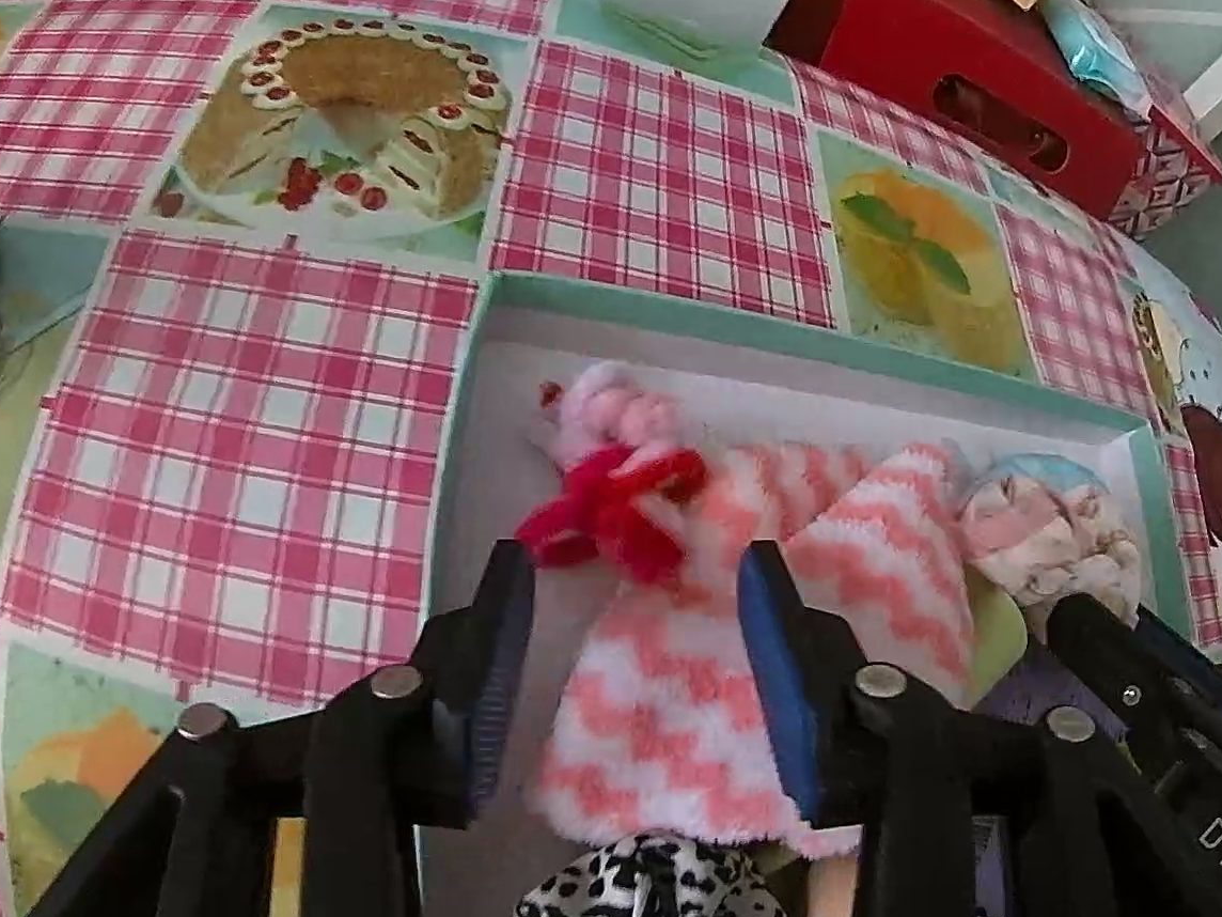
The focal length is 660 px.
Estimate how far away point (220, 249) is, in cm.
16.6
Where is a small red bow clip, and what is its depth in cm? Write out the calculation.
Location: (612, 513)
Edge pixels: (602, 555), (621, 445)
Size in the image = sqrt((621 - 602)**2 + (555 - 445)**2) = 112 px
Actual size ~ 2.5 cm
Depth = focal length * actual size / size in the image = 660 * 2.5 / 112 = 14.7 cm
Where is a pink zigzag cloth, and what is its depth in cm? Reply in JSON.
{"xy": [660, 740], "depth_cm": 11.9}
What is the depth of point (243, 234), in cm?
17.0
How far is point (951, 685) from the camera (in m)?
0.11
